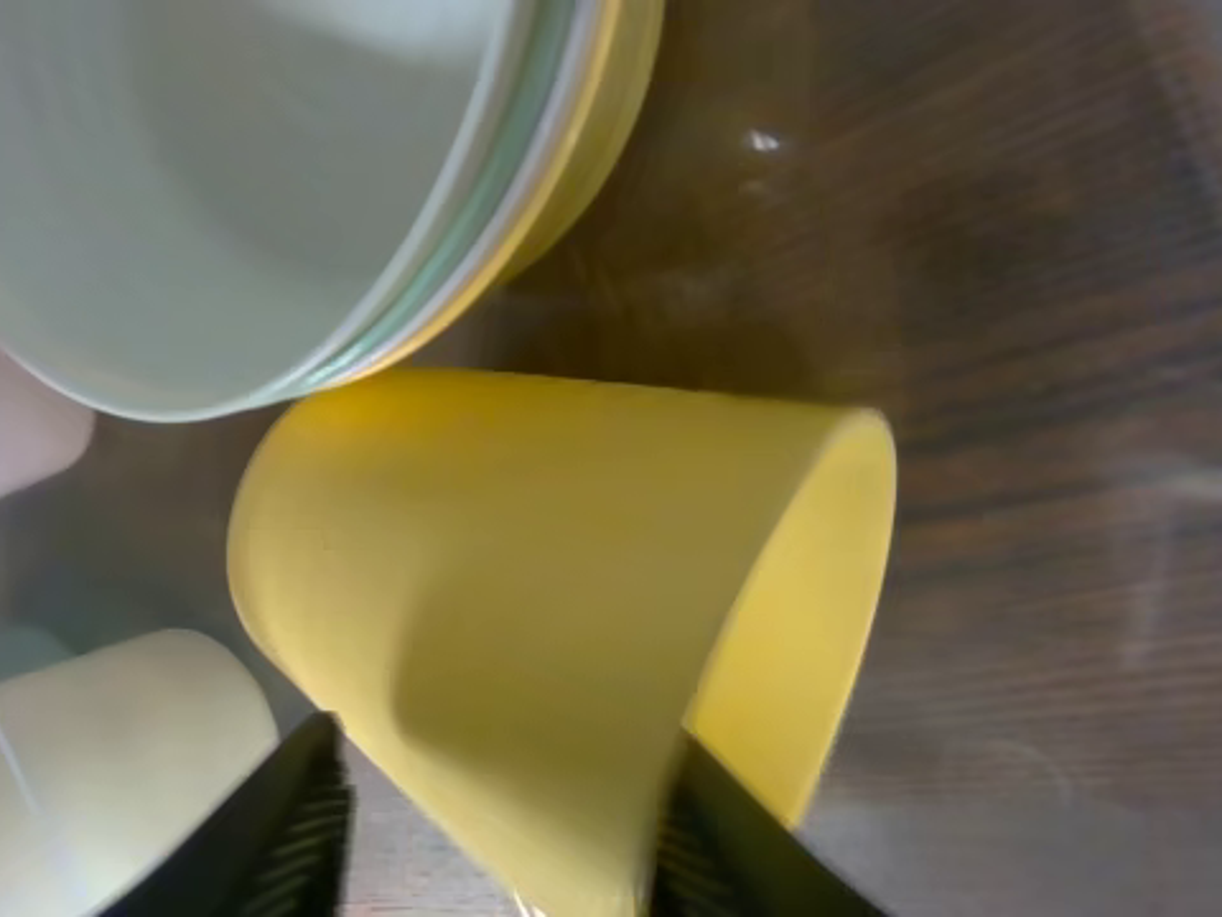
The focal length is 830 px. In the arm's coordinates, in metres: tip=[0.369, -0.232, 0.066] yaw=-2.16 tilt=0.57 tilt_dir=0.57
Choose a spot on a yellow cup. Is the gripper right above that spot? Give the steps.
Yellow cup: pixel (558, 564)
Spot straight below the gripper: (682, 566)
Gap right in the picture ≈ 0.008 m (measured in the arm's xy plane; from this camera angle, the point appears left of the landing spot)
Gap up in the picture ≈ 0.024 m
Picture right, in the arm's axes = (cos(yaw), sin(yaw)) = (cos(-2.16), sin(-2.16)) = (-0.556, -0.831)
Picture up, in the arm's axes = (-sin(yaw), cos(yaw)) = (0.831, -0.556)
Move = gap right × picture right + gap up × picture up = 0.008 × (-0.556, -0.831) + 0.024 × (0.831, -0.556) = (0.015, -0.020) m
New position = tip + move = (0.369, -0.232) + (0.015, -0.020) = (0.384, -0.252) m
Distance to move = √(0.015² + (-0.020)²) = 0.025 m
Lined up (within 0.02 m)? 0.025 ≥ 0.02, so no
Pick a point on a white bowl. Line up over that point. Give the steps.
White bowl: pixel (179, 166)
Spot straight below the gripper: (682, 566)
Gap right in the picture ≈ -0.085 m
Gap up in the picture ≈ 0.071 m
Picture right, in the arm's axes = (cos(yaw), sin(yaw)) = (cos(-2.16), sin(-2.16)) = (-0.556, -0.831)
Picture up, in the arm's axes = (-sin(yaw), cos(yaw)) = (0.831, -0.556)
Move = gap right × picture right + gap up × picture up = -0.085 × (-0.556, -0.831) + 0.071 × (0.831, -0.556) = (0.106, 0.031) m
New position = tip + move = (0.369, -0.232) + (0.106, 0.031) = (0.475, -0.201) m
Distance to move = √(0.106² + 0.031²) = 0.110 m
Lined up before moving (within 0.02 m)? 0.110 ≥ 0.02, so no
